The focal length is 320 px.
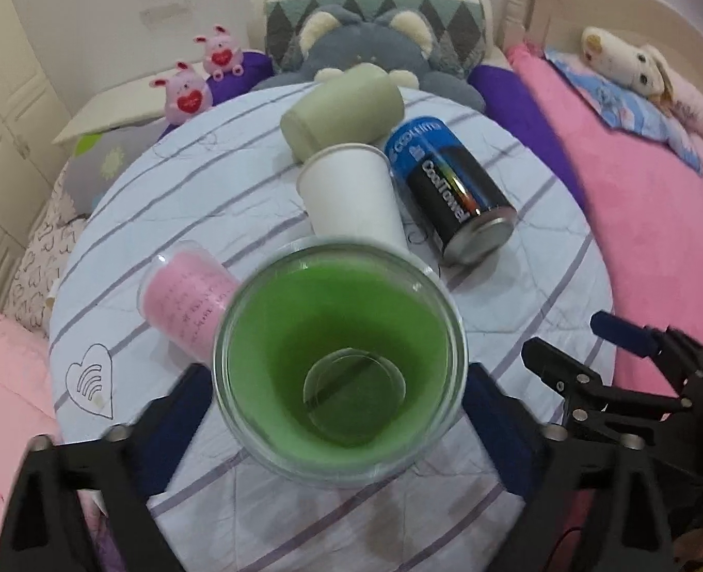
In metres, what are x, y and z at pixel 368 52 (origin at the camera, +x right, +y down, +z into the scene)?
(0.052, -0.591, 0.652)

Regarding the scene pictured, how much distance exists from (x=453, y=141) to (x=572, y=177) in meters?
0.46

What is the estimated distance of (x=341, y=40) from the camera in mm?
643

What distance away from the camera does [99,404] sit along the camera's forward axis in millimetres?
182

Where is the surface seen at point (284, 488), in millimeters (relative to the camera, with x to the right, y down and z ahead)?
(-40, 126, 166)

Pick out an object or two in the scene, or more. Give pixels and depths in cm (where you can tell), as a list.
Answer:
- pink cup (189, 299): 16.7 cm
- clear cup (341, 376)

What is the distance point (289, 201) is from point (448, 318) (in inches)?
8.00

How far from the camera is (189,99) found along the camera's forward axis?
516mm

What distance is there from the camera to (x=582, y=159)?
522 millimetres

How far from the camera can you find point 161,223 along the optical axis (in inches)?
10.34

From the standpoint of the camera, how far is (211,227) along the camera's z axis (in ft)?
0.85

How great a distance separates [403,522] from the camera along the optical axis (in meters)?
0.15

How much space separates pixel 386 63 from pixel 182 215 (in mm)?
685

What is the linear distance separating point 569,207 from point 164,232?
0.40 metres

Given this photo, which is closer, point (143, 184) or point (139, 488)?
point (139, 488)

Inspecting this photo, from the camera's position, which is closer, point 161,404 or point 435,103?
point 161,404

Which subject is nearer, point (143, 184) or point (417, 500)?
point (417, 500)

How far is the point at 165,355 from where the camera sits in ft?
0.67
